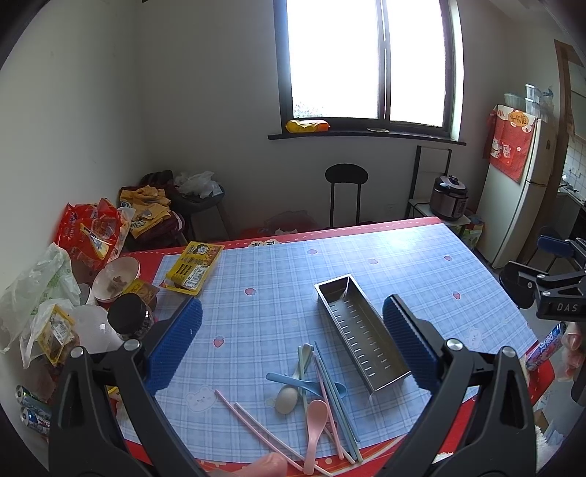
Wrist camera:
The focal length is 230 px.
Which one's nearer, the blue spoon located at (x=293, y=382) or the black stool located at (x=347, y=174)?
The blue spoon.
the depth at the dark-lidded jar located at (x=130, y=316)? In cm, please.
33.1 cm.
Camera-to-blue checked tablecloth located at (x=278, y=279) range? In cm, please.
59.9 cm.
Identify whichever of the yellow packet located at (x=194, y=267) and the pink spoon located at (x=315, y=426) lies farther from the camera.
The yellow packet.
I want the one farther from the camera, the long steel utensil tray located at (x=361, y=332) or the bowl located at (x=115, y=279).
The bowl.
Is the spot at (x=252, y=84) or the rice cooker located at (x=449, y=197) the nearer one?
The spot at (x=252, y=84).
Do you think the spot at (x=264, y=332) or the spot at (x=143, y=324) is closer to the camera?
The spot at (x=143, y=324).
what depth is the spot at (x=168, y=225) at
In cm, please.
85.7 cm.
